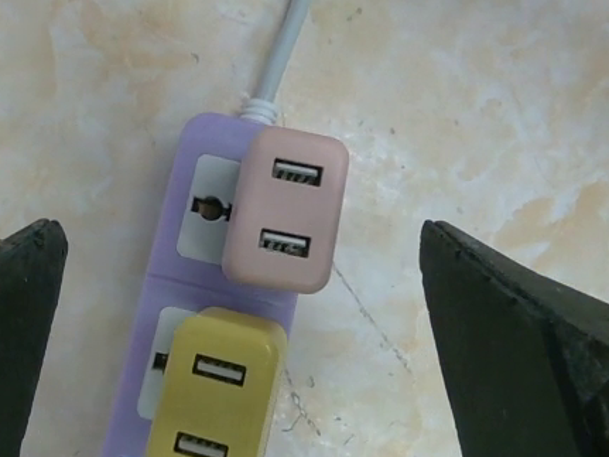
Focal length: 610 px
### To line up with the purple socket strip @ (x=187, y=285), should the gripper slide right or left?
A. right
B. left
B

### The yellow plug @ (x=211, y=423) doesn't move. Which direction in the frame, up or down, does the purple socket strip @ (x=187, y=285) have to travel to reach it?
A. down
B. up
A

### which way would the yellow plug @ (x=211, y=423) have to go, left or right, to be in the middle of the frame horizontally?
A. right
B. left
A

